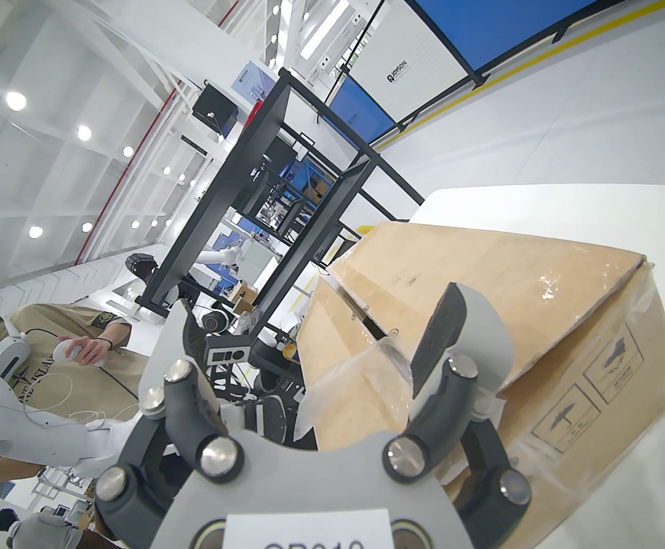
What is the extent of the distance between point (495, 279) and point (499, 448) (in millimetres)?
122

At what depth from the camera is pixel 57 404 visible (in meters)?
0.61

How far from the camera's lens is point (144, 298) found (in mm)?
696

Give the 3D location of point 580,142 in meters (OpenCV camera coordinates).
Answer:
(1.150, -0.583, 1.020)

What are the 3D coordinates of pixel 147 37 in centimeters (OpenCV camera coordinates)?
(-224.0, -297.2, 288.0)

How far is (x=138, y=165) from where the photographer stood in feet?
14.04

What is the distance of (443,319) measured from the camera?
91 millimetres

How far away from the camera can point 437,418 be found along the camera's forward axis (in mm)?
64

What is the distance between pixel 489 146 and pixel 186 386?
2.05 m

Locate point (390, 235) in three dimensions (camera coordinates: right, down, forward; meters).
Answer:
(0.086, -0.046, 0.330)

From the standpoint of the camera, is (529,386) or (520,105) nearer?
(529,386)

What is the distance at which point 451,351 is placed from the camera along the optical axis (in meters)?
0.08

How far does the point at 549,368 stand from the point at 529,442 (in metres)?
0.04

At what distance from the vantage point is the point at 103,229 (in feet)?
14.36

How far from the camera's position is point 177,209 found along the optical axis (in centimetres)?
472.9

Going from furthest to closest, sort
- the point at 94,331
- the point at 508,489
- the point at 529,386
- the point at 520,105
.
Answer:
the point at 520,105, the point at 94,331, the point at 529,386, the point at 508,489

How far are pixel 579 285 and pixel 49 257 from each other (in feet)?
19.89

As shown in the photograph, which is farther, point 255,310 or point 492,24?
point 492,24

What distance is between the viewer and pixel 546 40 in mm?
1614

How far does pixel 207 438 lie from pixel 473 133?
2.36 m

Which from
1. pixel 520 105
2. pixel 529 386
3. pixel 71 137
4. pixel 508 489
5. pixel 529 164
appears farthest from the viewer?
pixel 71 137

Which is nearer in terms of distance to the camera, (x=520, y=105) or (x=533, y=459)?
(x=533, y=459)

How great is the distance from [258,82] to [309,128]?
887mm
